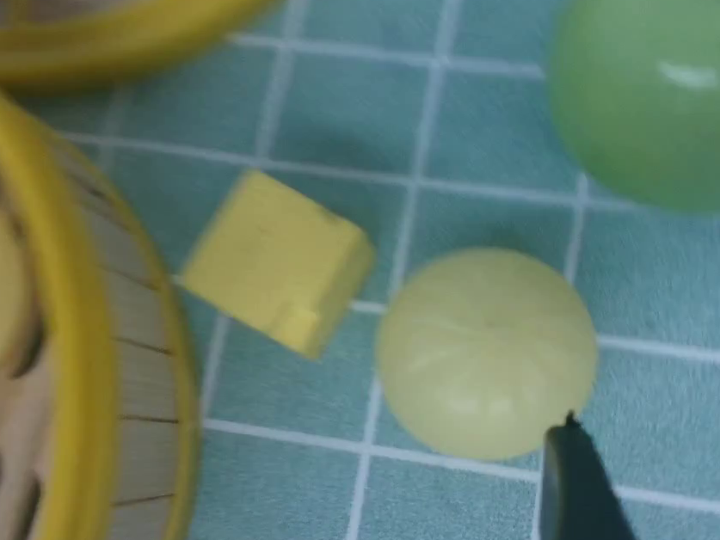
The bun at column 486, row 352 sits 177 millimetres from the camera.
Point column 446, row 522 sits 203 millimetres from the camera.
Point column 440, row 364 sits 178 millimetres from the camera.
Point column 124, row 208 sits 223 millimetres from the camera.
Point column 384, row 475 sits 209 millimetres from the camera.
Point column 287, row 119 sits 240 millimetres from the camera.
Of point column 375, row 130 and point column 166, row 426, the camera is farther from point column 375, row 130.
